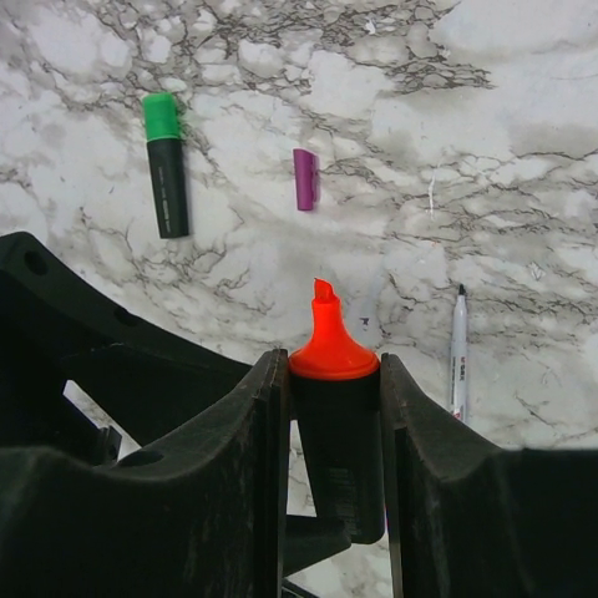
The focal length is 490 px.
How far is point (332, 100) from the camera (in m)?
0.33
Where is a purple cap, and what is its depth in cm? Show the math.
Pixel: (305, 162)
Endpoints: (305, 150), (305, 209)
Apparent size = 209 − 150 = 59 px
Real size ≈ 4.0 cm
Distance = focal length × real size / apparent size = 490 × 4.0 / 59 = 33.2 cm
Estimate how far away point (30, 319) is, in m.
0.14
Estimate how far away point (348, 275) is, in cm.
33.8
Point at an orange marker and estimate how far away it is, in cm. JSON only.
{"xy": [333, 370], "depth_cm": 13.5}
